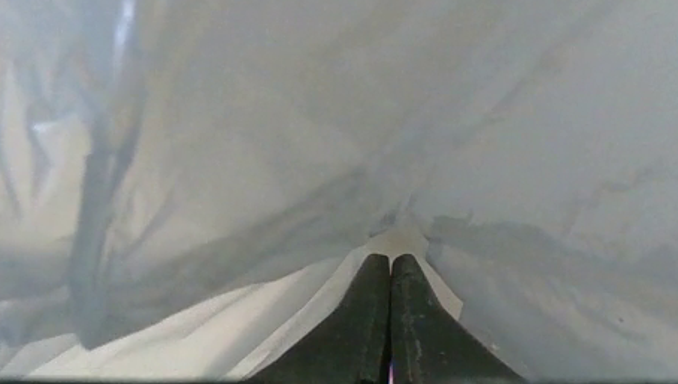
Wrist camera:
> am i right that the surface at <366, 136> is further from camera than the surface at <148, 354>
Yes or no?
No.
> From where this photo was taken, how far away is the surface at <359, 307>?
10.5 centimetres or so.
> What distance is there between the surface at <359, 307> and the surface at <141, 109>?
It's about 10.9 centimetres.
